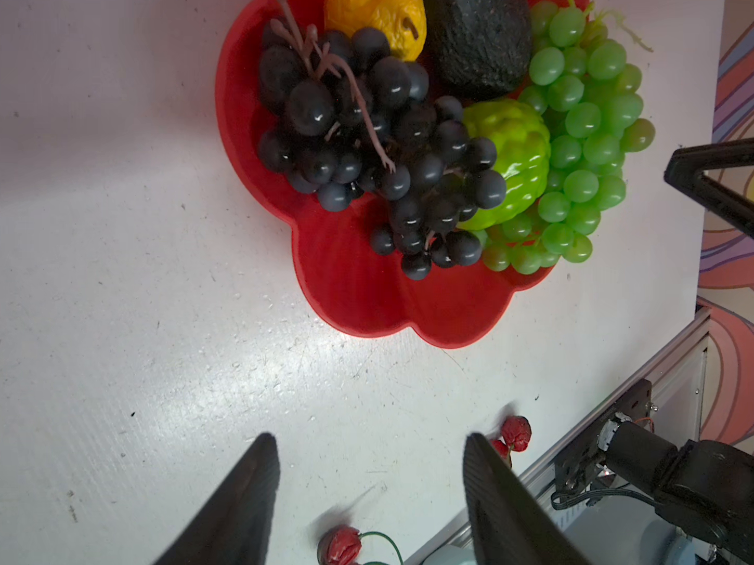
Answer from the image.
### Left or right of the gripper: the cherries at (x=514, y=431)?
Right, as far as I can tell.

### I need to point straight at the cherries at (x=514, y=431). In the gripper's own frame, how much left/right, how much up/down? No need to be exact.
Move 0.14 m right and 0.19 m down.

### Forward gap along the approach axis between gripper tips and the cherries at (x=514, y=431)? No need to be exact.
Around 0.16 m to go.

